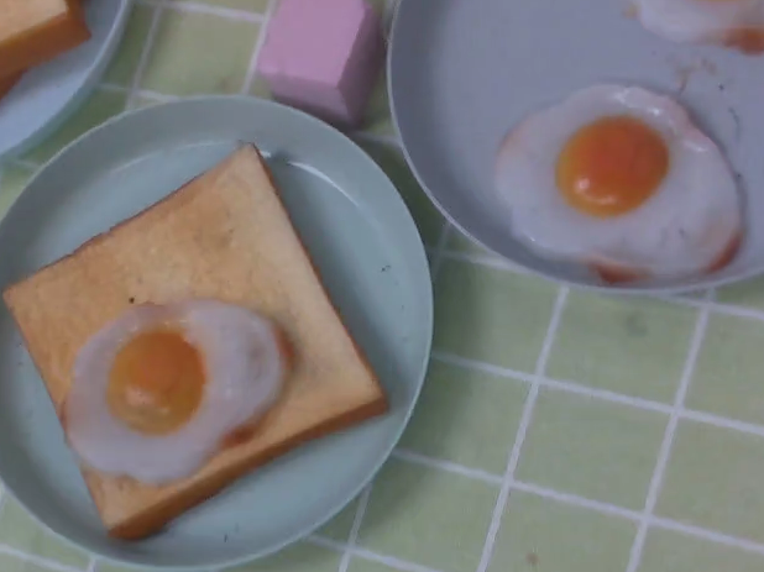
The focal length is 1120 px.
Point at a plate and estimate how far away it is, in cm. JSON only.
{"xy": [157, 145], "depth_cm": 45.0}
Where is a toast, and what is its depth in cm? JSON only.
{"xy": [212, 246], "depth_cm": 42.5}
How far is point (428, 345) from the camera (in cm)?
39.5
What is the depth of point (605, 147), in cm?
40.1
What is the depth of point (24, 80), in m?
0.48
